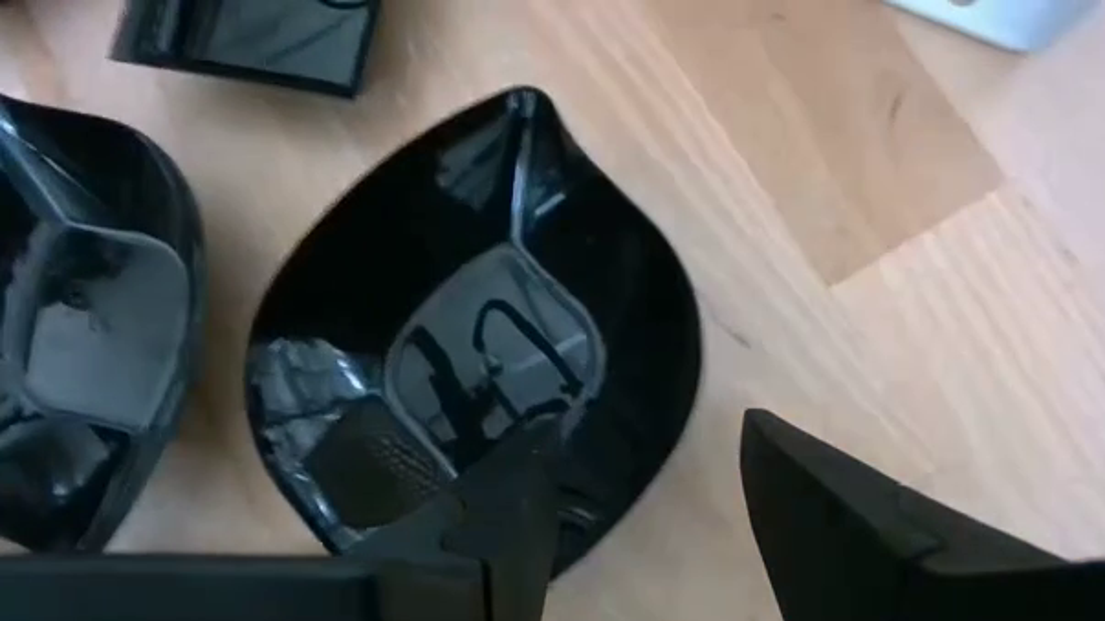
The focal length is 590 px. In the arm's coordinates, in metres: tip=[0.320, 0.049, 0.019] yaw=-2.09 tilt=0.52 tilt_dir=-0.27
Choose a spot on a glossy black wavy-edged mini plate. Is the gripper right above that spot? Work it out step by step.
Glossy black wavy-edged mini plate: pixel (479, 308)
Where the gripper would land: (648, 429)
Gap right in the image: about -0.035 m
Gap up in the image: about 0.025 m
Image right, in the arm's axes = (cos(yaw), sin(yaw)) = (cos(-2.09), sin(-2.09)) = (-0.496, -0.868)
Image up, in the arm's axes = (-sin(yaw), cos(yaw)) = (0.868, -0.496)
Move = gap right * image right + gap up * image up = -0.035 * (-0.496, -0.868) + 0.025 * (0.868, -0.496) = (0.039, 0.018) m
Goal = tip + move = (0.320, 0.049) + (0.039, 0.018) = (0.359, 0.067) m
Distance to move = sqrt(0.039^2 + 0.018^2) = 0.043 m
Lined up (within 0.02 m)? 0.043 >= 0.02, so no
